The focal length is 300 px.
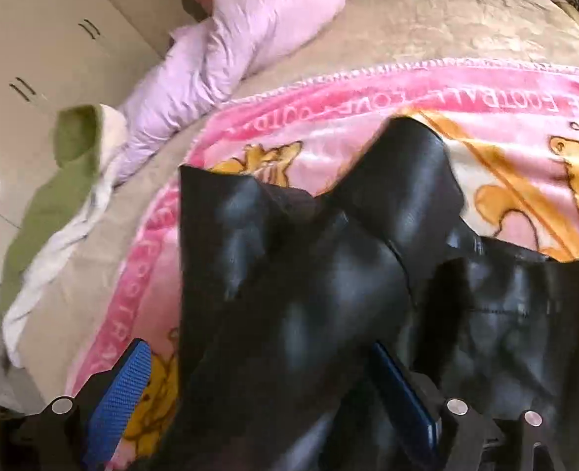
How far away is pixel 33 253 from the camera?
679 millimetres

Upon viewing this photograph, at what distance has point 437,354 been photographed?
208mm

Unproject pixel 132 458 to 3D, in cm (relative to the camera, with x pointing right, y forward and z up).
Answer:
(-20.1, 27.8, -29.1)

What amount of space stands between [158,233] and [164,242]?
0.032 m

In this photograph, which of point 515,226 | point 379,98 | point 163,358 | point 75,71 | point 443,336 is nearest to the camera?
point 443,336

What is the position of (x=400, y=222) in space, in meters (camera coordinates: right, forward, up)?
(0.048, 0.125, 0.006)

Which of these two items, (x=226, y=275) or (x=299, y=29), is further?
(x=299, y=29)

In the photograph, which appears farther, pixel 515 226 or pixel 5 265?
pixel 5 265

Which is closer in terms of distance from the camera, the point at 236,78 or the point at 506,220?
the point at 506,220

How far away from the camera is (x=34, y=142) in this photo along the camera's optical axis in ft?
4.747

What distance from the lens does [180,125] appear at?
0.787 m

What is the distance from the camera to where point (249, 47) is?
711mm

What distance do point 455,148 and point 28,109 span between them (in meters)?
2.352

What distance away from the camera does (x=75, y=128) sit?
0.685m

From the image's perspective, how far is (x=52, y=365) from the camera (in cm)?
48.3

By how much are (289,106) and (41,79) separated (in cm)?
211.8

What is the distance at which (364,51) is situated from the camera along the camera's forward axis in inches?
25.25

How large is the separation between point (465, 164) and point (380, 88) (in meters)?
0.245

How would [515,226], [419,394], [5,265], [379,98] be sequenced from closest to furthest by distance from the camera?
[419,394] → [515,226] → [379,98] → [5,265]

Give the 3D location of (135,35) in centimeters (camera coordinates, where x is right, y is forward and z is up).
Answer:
(-132.6, 205.6, 186.9)

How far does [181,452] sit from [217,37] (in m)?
0.899

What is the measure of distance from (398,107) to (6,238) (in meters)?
2.187

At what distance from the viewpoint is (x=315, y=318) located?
0.108m
